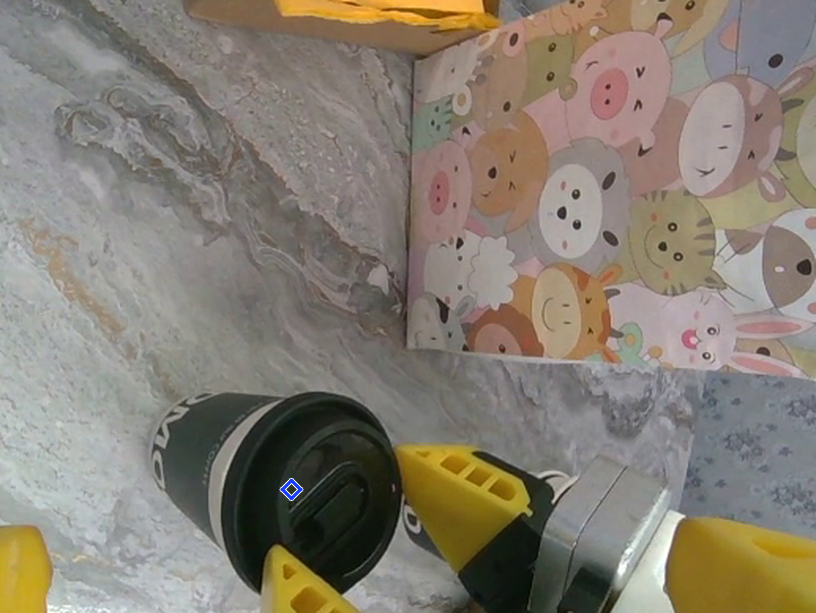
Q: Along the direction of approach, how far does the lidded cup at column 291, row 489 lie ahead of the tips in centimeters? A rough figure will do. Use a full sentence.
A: The forward distance from the fingertips along the approach axis to the lidded cup at column 291, row 489 is 12 centimeters.
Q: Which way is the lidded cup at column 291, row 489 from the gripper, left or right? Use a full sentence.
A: The lateral correction needed for the lidded cup at column 291, row 489 is to the left.
